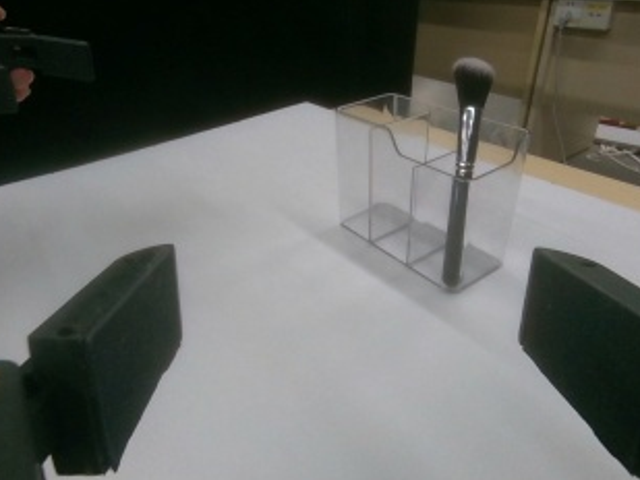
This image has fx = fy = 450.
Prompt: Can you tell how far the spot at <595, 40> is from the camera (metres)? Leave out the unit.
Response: 1.441

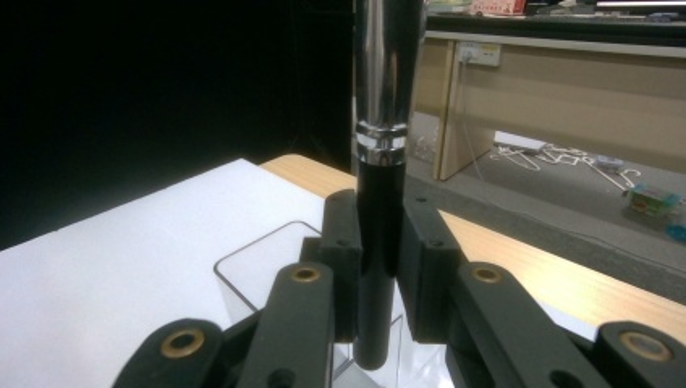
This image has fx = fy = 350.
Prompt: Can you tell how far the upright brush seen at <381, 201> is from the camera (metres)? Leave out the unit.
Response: 0.076

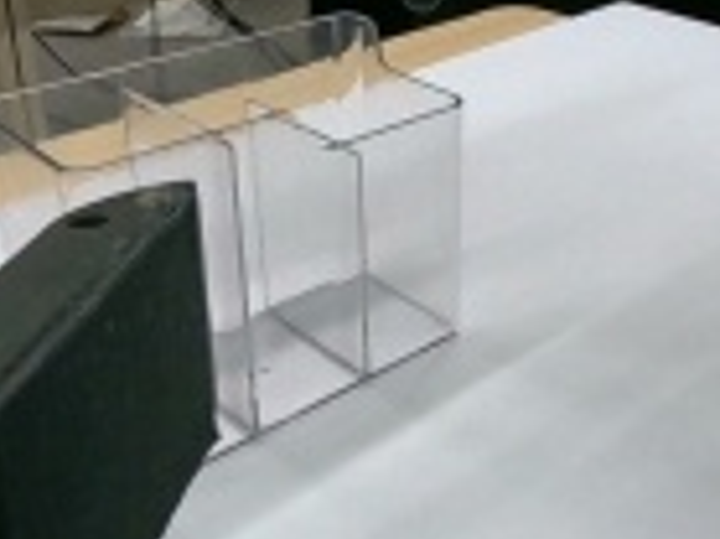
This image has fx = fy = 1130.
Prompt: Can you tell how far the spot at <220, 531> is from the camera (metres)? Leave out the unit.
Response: 0.319

